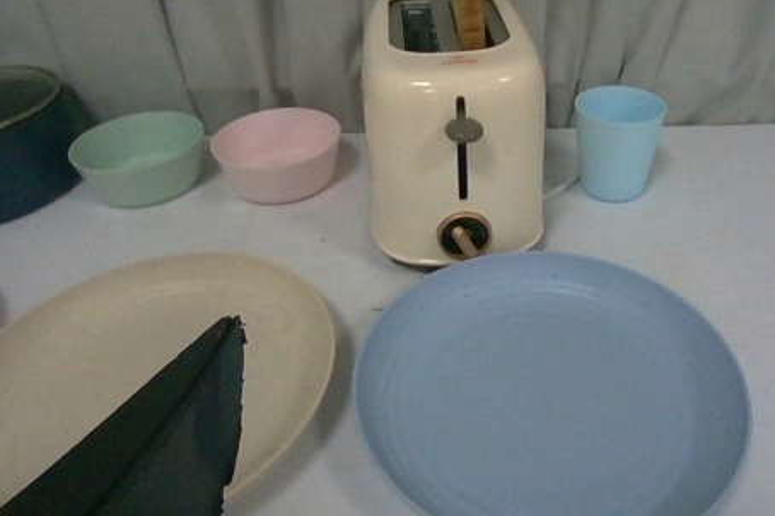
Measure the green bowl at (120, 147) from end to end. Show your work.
Real span ≈ 11.6 cm
Endpoints: (69, 158), (202, 158)
Span in pixels = 202 − 69 = 133 px
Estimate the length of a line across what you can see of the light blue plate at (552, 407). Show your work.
Real span ≈ 21.8 cm
Endpoints: (365, 345), (736, 468)
Span in pixels = √((736 − 365)² + (468 − 345)²) = 391 px
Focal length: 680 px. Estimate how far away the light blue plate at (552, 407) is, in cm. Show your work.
Depth = focal length × real span ÷ span in pixels = 680 × 21.8 ÷ 391 = 37.9 cm
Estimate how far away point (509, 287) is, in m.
0.488
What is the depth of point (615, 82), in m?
0.685
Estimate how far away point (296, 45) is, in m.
0.659
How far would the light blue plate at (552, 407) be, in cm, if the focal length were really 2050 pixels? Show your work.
Depth = focal length × real span ÷ span in pixels = 2050 × 21.8 ÷ 391 = 114.3 cm
